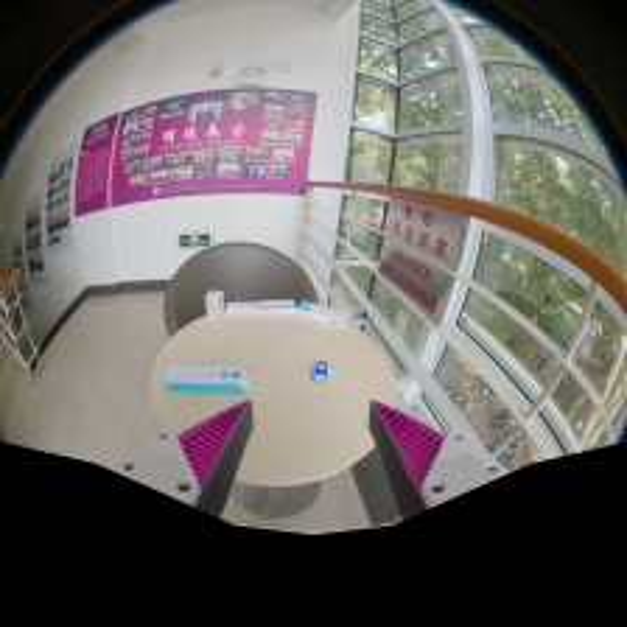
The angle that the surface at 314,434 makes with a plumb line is 90 degrees.
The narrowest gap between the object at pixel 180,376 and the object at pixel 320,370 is 14.2 cm.
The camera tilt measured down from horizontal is 29 degrees.
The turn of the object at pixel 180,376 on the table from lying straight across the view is 10 degrees.
